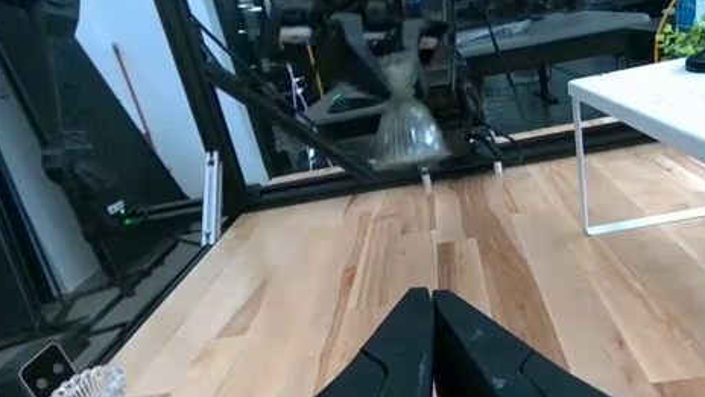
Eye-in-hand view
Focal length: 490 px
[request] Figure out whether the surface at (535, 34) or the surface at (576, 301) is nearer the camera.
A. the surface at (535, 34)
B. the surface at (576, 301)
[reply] B
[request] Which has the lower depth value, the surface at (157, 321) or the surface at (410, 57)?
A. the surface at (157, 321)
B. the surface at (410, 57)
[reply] B
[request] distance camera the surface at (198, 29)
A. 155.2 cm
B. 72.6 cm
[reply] B
